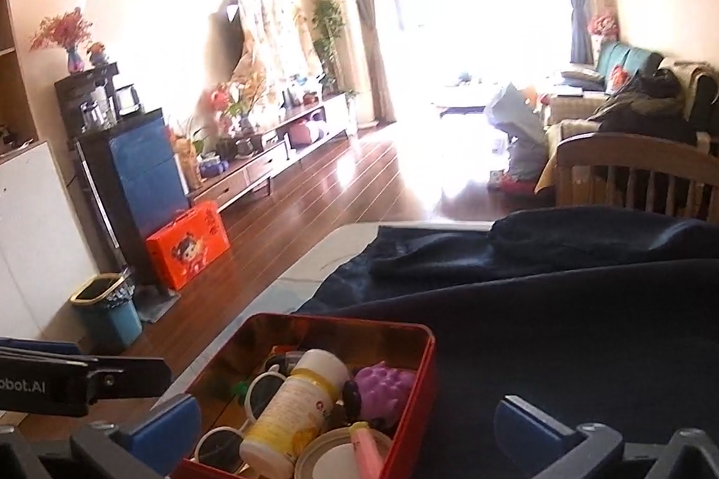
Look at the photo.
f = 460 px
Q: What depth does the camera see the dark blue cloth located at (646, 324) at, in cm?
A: 38.8 cm
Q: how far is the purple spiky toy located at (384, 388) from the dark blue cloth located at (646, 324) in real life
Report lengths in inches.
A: 11.0 in
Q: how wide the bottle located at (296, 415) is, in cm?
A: 4.5 cm
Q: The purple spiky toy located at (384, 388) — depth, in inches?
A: 13.2 in
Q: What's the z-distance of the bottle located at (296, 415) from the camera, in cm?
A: 32.7 cm
